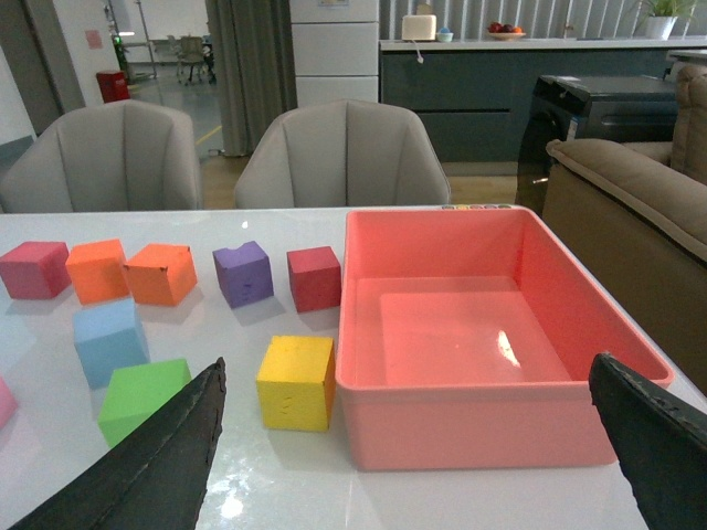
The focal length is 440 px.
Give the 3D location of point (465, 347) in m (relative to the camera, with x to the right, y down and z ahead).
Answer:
(0.128, 0.088, 0.503)

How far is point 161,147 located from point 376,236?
2.316 ft

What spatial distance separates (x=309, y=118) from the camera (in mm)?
1048

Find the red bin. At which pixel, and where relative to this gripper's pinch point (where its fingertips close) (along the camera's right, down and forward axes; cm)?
(486, 436), offset (9.5, 10.7, 24.0)

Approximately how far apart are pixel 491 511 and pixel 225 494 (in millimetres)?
212

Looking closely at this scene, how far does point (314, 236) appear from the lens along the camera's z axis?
2.509 ft

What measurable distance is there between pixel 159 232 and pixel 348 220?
422 millimetres

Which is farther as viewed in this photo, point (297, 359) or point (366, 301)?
point (366, 301)

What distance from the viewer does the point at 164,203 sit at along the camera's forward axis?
106.9 centimetres

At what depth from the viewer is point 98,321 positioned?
1.473 feet

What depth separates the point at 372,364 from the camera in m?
0.48

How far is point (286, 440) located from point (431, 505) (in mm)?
138

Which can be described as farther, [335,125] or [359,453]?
[335,125]

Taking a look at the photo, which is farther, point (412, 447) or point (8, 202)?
point (8, 202)

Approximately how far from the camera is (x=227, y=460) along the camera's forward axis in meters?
0.38

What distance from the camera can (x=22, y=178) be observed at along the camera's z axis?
1.04 meters

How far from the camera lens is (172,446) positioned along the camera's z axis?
0.08 metres

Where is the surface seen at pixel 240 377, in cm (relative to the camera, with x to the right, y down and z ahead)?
(-12.2, 11.5, 47.2)
